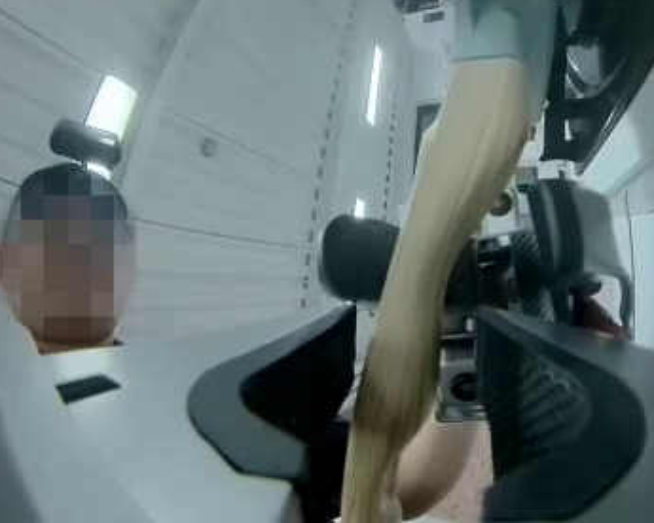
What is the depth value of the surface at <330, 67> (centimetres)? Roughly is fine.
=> Estimated at 296 cm.
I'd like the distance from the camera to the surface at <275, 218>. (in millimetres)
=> Its depth is about 2738 mm.
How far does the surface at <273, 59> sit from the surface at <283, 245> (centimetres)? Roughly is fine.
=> Somewhere around 175 cm.
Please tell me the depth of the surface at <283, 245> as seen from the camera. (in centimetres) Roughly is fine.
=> Estimated at 286 cm.
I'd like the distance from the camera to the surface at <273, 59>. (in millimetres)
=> It's about 2315 mm away.
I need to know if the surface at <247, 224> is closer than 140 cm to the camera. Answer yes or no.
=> no
